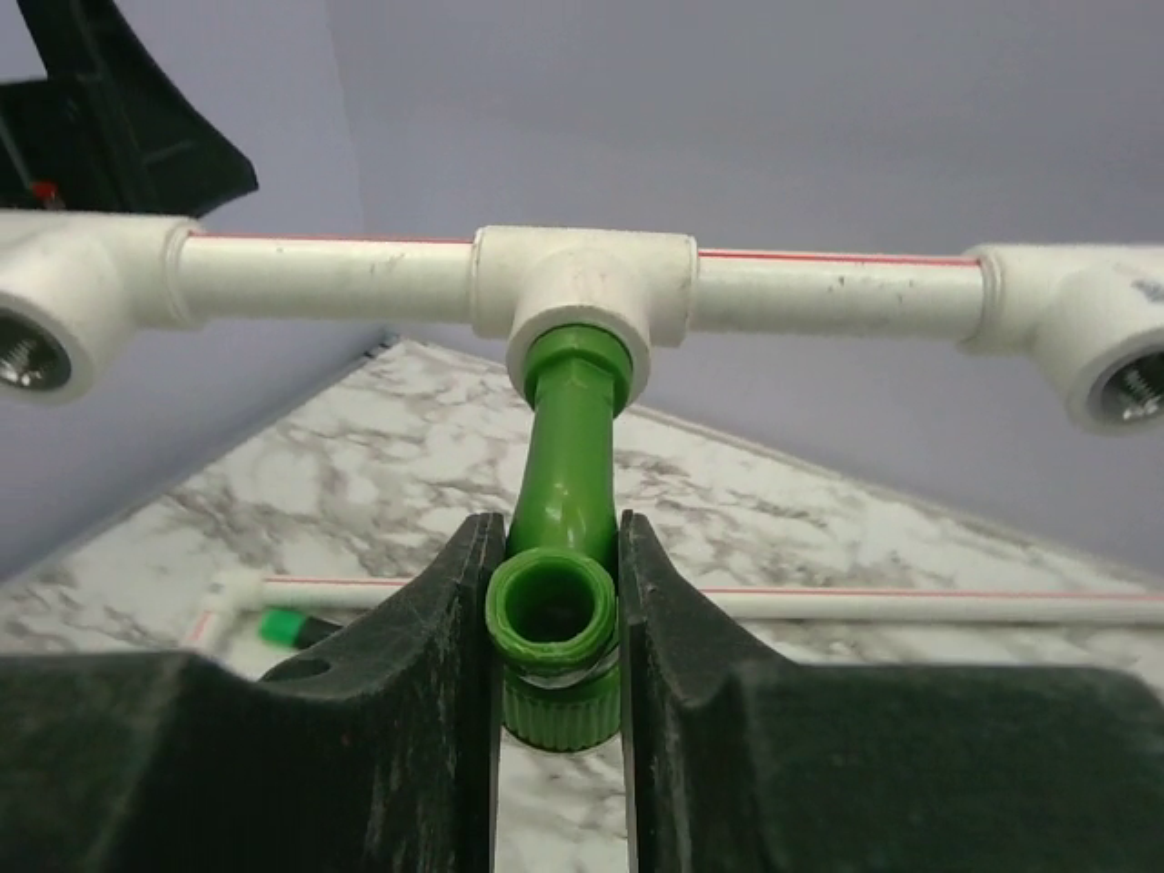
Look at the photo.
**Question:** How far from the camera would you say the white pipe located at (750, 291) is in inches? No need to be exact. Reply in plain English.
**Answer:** The white pipe located at (750, 291) is at a depth of 8 inches.

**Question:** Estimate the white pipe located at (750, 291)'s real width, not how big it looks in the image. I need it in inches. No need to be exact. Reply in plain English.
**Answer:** The breadth of the white pipe located at (750, 291) is about 1 inch.

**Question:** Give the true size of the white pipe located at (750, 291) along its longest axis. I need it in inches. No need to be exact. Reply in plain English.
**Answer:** Tip to tip, the white pipe located at (750, 291) measures about 3 inches.

